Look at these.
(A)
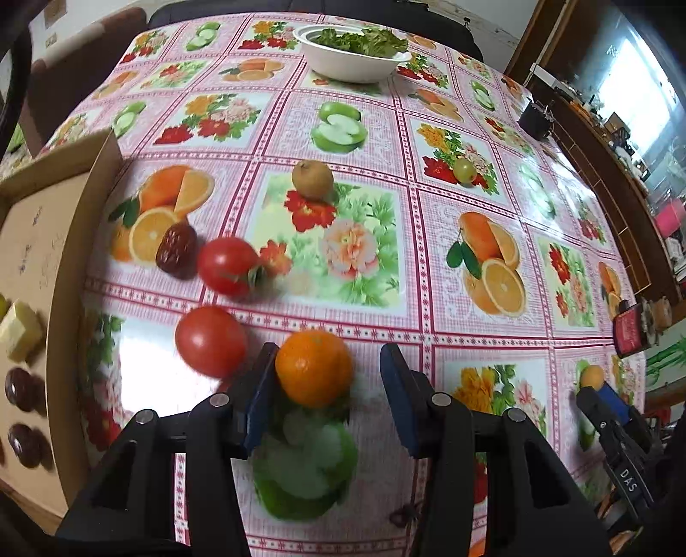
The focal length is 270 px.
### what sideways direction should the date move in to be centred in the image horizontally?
right

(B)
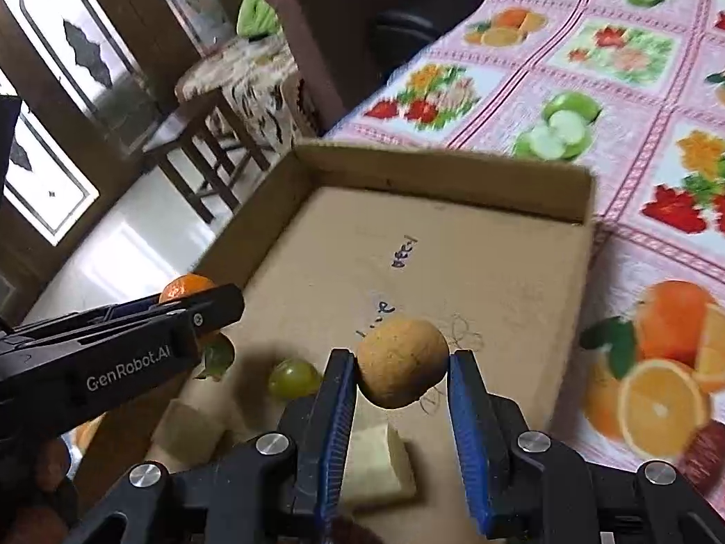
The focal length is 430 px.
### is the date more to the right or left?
right

